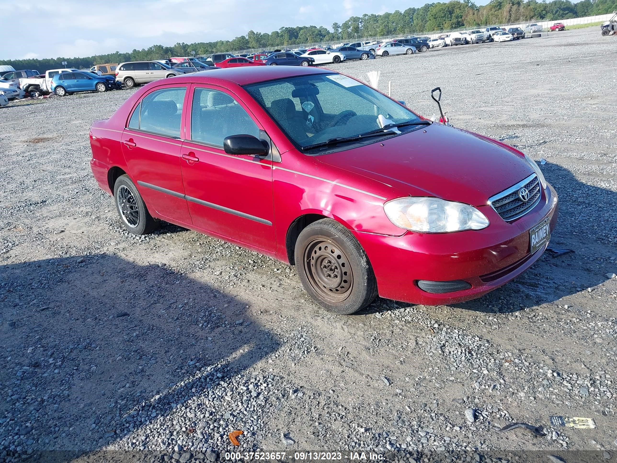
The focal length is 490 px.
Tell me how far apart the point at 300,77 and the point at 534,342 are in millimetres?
3052

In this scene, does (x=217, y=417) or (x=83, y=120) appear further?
(x=83, y=120)

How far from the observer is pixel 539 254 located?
3.73m

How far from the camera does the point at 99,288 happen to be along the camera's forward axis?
4.64m

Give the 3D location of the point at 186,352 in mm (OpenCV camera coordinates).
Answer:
(-877, 870, 3518)

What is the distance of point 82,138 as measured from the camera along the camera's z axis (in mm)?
13430

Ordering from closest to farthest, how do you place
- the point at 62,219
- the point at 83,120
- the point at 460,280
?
the point at 460,280 → the point at 62,219 → the point at 83,120

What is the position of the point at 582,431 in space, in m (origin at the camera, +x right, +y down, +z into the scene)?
(1.42, 1.04, 2.54)

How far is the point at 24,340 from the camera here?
12.6ft

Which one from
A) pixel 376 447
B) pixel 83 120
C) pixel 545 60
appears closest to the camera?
pixel 376 447

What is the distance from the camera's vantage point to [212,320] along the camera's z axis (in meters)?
3.92

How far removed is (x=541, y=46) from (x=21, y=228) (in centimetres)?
3840

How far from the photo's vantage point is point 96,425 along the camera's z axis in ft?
9.45

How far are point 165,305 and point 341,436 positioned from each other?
216 cm

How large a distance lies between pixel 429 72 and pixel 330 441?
23.8 metres

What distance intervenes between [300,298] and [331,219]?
0.89 metres

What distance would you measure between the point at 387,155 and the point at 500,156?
94 cm

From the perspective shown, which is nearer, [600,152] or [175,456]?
[175,456]

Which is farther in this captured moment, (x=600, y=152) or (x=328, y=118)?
(x=600, y=152)

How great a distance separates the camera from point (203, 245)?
5.39 m

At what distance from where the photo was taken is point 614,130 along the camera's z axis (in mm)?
8719

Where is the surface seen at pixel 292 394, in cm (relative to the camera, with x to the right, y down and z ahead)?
(-10, 100, 302)

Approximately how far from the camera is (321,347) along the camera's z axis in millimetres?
3465
